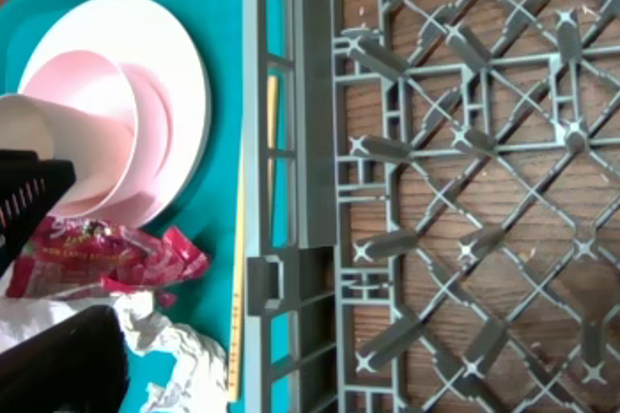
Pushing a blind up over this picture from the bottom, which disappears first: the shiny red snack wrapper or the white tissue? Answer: The white tissue
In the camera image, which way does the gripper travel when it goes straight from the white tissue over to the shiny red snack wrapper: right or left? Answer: Left
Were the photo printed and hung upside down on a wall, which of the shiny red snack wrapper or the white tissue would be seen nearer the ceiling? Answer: The white tissue
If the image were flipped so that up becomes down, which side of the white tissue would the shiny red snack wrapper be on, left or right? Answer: Left
